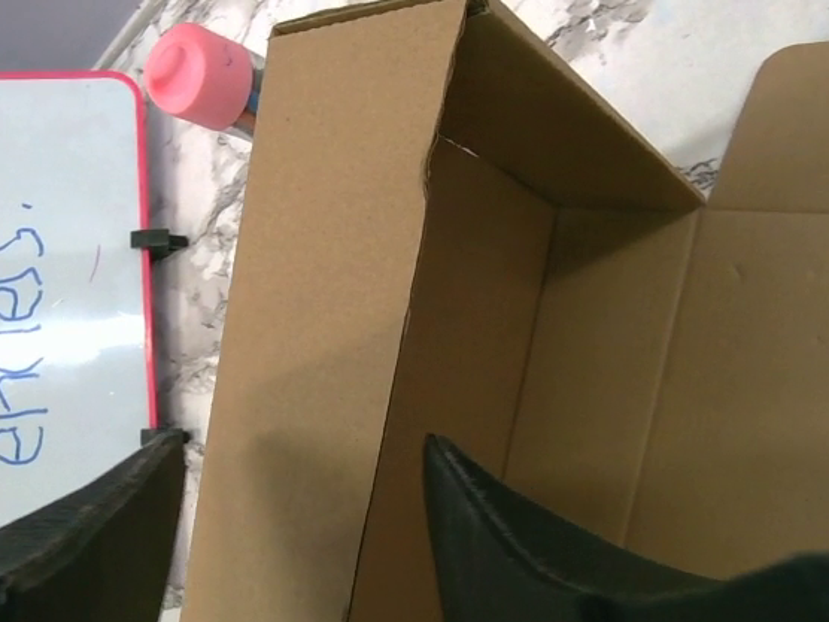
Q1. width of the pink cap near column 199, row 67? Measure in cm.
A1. It measures about 4.7 centimetres.

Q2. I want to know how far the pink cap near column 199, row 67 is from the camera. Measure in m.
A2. Roughly 0.288 metres.

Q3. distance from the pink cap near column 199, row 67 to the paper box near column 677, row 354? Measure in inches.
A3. It comes to 9.4 inches.

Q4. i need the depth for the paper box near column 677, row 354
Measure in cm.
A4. Depth: 26.0 centimetres.

